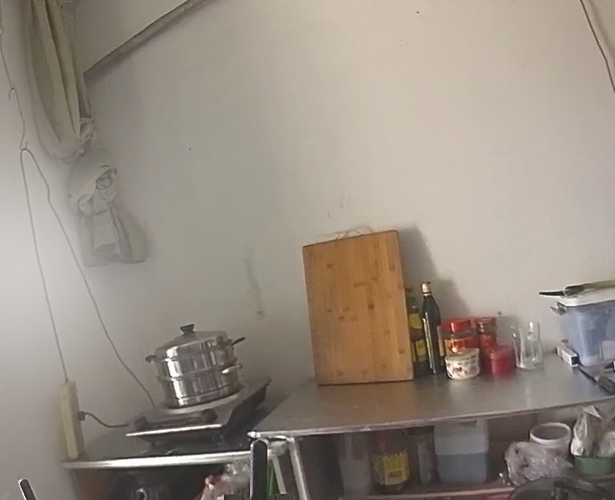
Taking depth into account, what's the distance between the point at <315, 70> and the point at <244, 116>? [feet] 0.9
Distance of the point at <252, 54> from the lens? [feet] 5.5
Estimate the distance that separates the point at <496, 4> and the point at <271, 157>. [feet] 3.0
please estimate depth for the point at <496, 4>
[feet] 4.7
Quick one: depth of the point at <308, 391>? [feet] 4.9
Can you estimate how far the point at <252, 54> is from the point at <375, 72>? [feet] 1.4
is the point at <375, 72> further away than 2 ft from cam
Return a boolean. true
